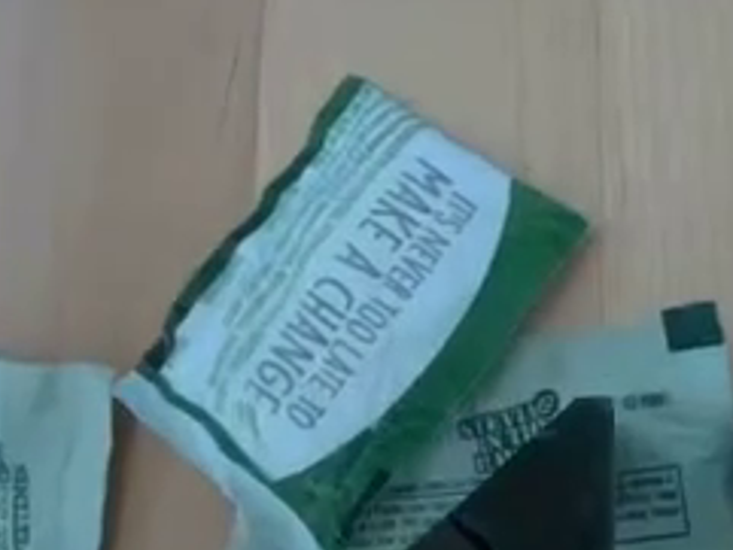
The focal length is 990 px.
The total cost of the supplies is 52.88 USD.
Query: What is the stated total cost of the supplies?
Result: The stated total cost of the supplies is 52.88 USD.
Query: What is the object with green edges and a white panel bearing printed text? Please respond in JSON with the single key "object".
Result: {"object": "sachet"}
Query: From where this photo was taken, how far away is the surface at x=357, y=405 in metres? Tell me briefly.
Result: Close to 0.11m.
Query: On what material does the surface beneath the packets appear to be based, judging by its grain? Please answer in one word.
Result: Wood
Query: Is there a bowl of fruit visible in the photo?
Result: No, there is no bowl of fruit visible in the photo.
